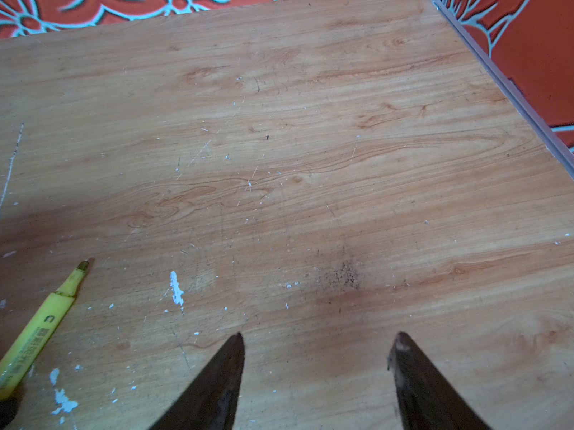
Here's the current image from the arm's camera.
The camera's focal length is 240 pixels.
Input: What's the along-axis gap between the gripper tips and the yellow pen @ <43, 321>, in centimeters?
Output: 6.2 cm
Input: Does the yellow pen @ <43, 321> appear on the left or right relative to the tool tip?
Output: left
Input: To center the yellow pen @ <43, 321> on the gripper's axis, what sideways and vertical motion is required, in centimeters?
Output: left: 19.9 cm and down: 6.1 cm
